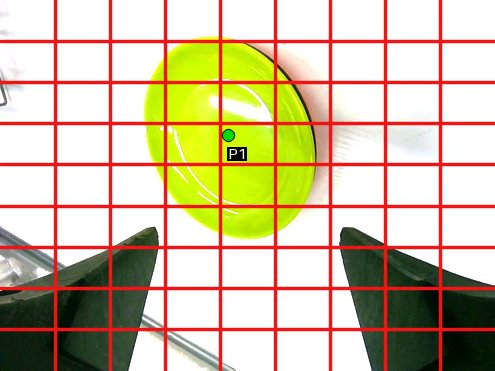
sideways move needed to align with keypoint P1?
From here, 1.5 cm left.
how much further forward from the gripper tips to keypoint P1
It's 10.8 cm.
